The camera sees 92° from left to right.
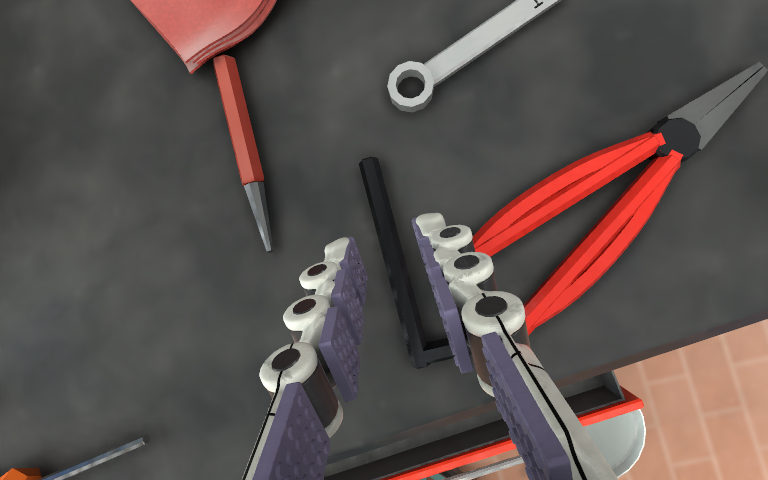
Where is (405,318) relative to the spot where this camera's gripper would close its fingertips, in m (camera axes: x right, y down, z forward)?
(0.009, 0.031, 0.053)

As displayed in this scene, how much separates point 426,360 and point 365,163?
0.11 m

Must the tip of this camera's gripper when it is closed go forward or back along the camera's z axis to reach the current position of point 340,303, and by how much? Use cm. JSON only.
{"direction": "back", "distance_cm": 2.7}

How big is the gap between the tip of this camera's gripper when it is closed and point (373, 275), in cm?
6.7

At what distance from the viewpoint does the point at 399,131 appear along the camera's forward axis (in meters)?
0.22

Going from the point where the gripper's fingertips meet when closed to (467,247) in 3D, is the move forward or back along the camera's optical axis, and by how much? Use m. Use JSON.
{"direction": "back", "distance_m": 0.019}

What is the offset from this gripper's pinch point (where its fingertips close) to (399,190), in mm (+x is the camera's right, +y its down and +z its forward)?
(6, -40, 66)

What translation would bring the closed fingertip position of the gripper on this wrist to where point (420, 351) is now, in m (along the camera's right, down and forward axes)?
(0.017, 0.049, 0.052)

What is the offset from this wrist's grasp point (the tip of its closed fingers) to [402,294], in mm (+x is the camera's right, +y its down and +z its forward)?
(7, 18, 54)

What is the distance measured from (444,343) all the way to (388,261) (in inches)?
2.12

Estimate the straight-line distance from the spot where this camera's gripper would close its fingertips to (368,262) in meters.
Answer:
0.07

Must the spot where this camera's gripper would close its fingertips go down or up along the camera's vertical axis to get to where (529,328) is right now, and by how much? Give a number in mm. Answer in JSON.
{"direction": "down", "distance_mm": 35}

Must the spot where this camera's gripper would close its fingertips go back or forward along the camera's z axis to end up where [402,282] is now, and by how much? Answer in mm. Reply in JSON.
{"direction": "forward", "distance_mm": 54}

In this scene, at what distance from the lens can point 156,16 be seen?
0.753 ft

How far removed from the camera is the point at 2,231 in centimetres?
24.4

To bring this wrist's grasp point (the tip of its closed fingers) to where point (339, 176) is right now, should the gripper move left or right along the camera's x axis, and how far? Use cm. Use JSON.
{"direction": "left", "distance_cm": 2.9}

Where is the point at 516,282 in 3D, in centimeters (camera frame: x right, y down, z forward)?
(7.4, 2.4, 20.7)

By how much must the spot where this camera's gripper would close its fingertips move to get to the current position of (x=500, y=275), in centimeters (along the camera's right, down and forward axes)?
(6.3, 0.8, 5.8)

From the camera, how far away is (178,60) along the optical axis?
23.4 cm
